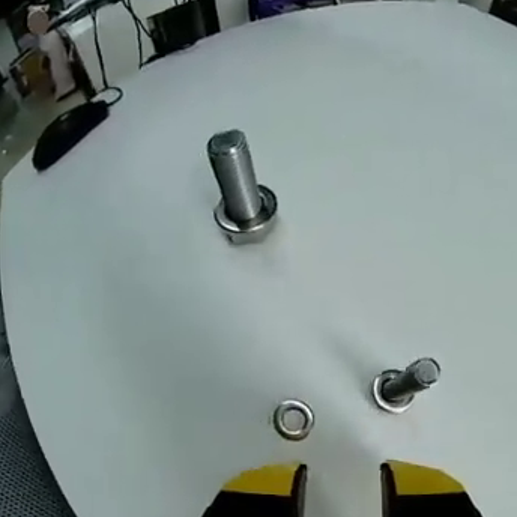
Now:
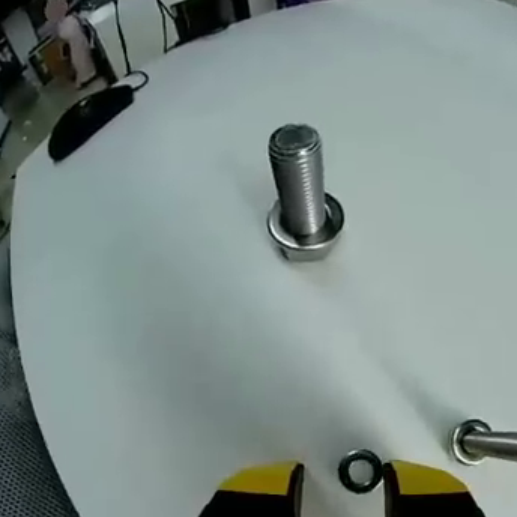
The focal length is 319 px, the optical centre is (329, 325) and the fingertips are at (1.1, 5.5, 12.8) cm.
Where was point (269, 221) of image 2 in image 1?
[216, 212]
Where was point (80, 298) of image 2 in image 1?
[62, 293]
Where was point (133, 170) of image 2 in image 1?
[107, 178]
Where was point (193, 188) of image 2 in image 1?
[158, 191]
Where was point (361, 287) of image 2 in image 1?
[296, 263]
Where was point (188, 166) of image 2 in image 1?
[155, 172]
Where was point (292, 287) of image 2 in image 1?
[238, 268]
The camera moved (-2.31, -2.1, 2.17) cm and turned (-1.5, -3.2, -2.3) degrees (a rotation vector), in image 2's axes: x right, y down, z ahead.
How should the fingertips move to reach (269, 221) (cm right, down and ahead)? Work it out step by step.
In image 1: (216, 212)
Lens distortion: too large to triangulate
Depth ≈ 14.5 cm
Right of the camera ≈ -2.9 cm
Down from the camera ≈ -5.0 cm
From the fingertips = (right, down, depth) - fingertips = (-2.9, -5.0, 14.5) - (1.1, 5.5, 12.8) = (-4.0, -10.5, 1.7) cm
If I closed now, would that point be between the fingertips? no
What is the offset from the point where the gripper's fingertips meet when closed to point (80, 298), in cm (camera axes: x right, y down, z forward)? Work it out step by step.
In image 1: (62, 293)
Lens distortion: too large to triangulate
Depth ≈ 15.6 cm
Right of the camera ≈ -15.8 cm
Down from the camera ≈ -1.7 cm
From the fingertips = (right, down, depth) - fingertips = (-15.8, -1.7, 15.6) - (1.1, 5.5, 12.8) = (-16.9, -7.2, 2.8) cm
If I closed now, would that point be between the fingertips? no
